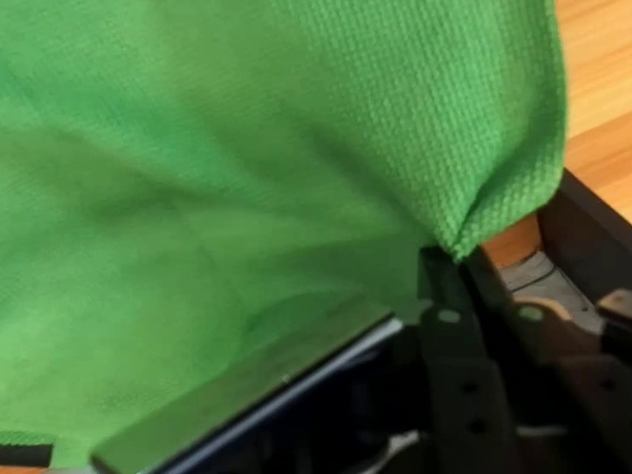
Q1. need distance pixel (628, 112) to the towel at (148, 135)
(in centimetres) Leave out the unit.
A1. 17.9

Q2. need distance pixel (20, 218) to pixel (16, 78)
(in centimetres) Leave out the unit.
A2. 4.4

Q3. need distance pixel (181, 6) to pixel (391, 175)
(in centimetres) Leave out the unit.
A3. 6.7

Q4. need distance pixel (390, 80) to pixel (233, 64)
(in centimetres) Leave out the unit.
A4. 4.2

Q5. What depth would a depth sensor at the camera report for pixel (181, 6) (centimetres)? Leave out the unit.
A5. 15.6

